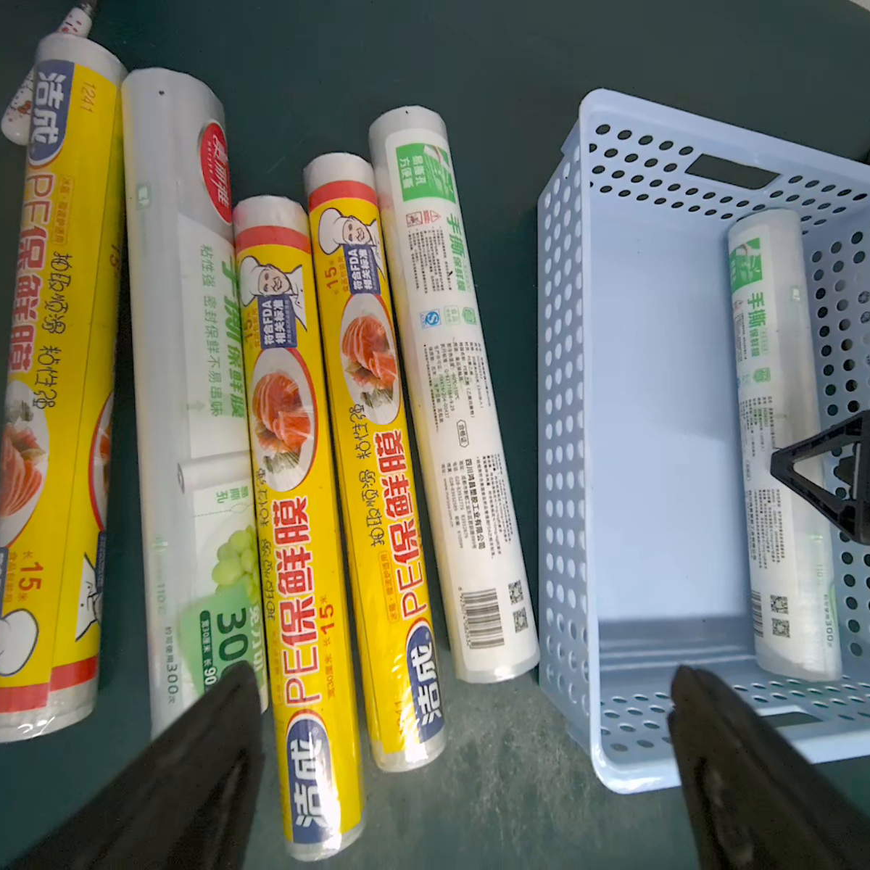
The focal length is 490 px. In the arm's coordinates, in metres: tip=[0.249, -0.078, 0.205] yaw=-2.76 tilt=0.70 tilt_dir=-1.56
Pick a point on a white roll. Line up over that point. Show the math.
White roll: pixel (778, 394)
Where the gripper would land: (384, 587)
Offset right in the image ≈ 0.251 m
Offset up in the image ≈ 0.104 m
Image right, in the arm's axes = (cos(yaw), sin(yaw)) = (cos(-2.76), sin(-2.76)) = (-0.928, -0.372)
Image up, in the arm's axes = (-sin(yaw), cos(yaw)) = (0.372, -0.928)
Move = offset right × image right + offset up × image up = 0.251 × (-0.928, -0.372) + 0.104 × (0.372, -0.928) = (-0.194, -0.190) m
Goal = tip + move = (0.249, -0.078) + (-0.194, -0.190) = (0.055, -0.268) m
Length of the move = √((-0.194)² + (-0.190)²) = 0.272 m
Already lined up (within 0.02 m)? 0.272 ≥ 0.02, so no
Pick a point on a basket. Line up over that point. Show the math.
Basket: pixel (657, 179)
Where the gripper would land: (384, 587)
Offset right in the image ≈ 0.174 m
Offset up in the image ≈ 0.240 m
Image right, in the arm's axes = (cos(yaw), sin(yaw)) = (cos(-2.76), sin(-2.76)) = (-0.928, -0.372)
Image up, in the arm's axes = (-sin(yaw), cos(yaw)) = (0.372, -0.928)
Move = offset right × image right + offset up × image up = 0.174 × (-0.928, -0.372) + 0.240 × (0.372, -0.928) = (-0.072, -0.287) m
Goal = tip + move = (0.249, -0.078) + (-0.072, -0.287) = (0.177, -0.365) m
Length of the move = √((-0.072)² + (-0.287)²) = 0.296 m
Already lined up (within 0.02 m)? 0.296 ≥ 0.02, so no
